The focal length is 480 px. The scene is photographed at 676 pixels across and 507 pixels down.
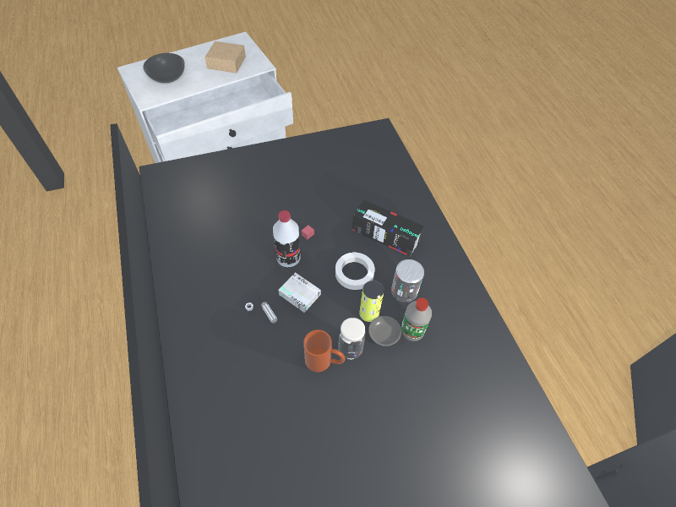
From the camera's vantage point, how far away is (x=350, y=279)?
1329 mm

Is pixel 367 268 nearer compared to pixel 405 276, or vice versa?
pixel 405 276

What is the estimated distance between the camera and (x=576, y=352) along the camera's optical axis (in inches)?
82.57

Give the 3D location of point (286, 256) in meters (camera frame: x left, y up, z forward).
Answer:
(0.142, -0.008, 1.329)

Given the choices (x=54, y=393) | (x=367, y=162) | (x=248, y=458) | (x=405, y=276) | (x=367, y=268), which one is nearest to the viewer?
(x=248, y=458)

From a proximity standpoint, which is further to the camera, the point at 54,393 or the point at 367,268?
the point at 54,393

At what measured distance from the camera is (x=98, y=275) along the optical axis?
7.384 feet

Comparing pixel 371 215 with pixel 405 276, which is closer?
pixel 405 276

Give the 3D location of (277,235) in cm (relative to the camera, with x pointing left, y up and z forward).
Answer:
(16.0, 4.8, 126.4)

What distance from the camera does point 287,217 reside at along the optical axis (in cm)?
122.9

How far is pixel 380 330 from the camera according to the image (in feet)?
4.148

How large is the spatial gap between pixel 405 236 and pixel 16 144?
1995mm

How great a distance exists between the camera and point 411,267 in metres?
1.254

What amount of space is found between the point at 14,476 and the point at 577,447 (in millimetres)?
2128

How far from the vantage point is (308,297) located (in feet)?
4.222

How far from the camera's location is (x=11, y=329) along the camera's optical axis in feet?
6.843

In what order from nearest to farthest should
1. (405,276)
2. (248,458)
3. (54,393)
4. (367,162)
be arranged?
(248,458) < (405,276) < (367,162) < (54,393)

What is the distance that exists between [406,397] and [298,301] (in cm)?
37.0

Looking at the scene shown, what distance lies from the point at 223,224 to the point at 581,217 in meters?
1.968

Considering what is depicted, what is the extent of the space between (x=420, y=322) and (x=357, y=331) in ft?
0.521

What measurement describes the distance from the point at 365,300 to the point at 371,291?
0.030 m

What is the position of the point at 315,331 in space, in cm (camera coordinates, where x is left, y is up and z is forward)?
(5.4, -18.8, 115.2)

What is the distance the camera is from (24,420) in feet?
6.135
